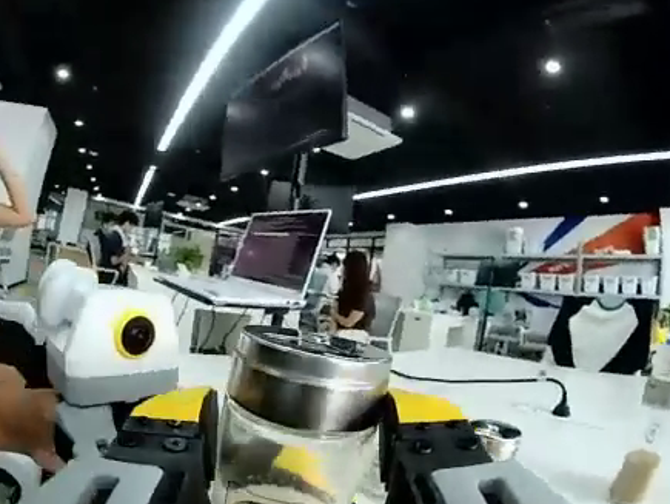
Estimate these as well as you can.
Question: The spot at pixel (408, 258) is further than the spot at pixel (498, 389) by how much? I need it in metres. Just the number.
Answer: 5.07

Question: Would the spot at pixel (552, 84) be farther from the viewpoint than the laptop located at (268, 253)?
Answer: yes

Question: How far from the laptop located at (268, 253) is the spot at pixel (541, 259)? I need it in metres. Just the number.
Answer: 4.93

Question: Give me the range from the camera to the spot at pixel (376, 219). I need it in metres. Just the number.
Answer: 6.08

Question: Which one is less deep in the scene, the spot at pixel (244, 247) or the spot at pixel (533, 250)?
Answer: spot at pixel (244, 247)

Question: Check whether the distance from the camera to the spot at pixel (541, 259) exceeds 3 meters.
Answer: yes

Question: Let me check the distance from the spot at pixel (408, 258) to the spot at pixel (533, 250). I need it in metres. Just the number.
Answer: 2.22

